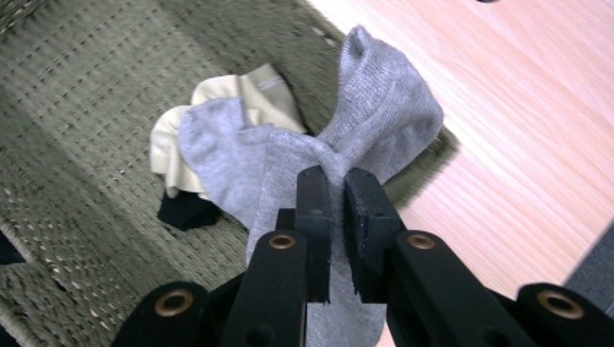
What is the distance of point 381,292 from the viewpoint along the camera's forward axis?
8.0cm

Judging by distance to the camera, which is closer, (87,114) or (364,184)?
(364,184)

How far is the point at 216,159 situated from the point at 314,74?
111 millimetres

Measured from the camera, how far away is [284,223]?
88 millimetres

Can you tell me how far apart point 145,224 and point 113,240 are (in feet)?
0.106

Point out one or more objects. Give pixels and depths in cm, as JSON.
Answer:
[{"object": "grey sock", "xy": [377, 114], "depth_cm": 11.5}]

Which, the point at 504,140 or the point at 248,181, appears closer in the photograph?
the point at 248,181

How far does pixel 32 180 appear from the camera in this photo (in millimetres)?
299

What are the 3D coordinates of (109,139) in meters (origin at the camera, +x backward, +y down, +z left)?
(-0.305, -0.033, 0.192)

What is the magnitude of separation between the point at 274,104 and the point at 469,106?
198 mm

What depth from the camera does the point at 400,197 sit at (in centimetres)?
19.2

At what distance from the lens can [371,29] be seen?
328 mm

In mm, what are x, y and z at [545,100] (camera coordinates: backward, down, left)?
(-320, -75, -245)

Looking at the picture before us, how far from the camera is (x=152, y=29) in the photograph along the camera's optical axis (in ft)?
1.053

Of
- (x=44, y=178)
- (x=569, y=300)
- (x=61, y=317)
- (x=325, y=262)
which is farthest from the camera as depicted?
(x=44, y=178)

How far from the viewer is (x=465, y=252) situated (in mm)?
301

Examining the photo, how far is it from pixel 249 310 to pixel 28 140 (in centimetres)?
36.6

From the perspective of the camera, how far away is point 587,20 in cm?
33.0
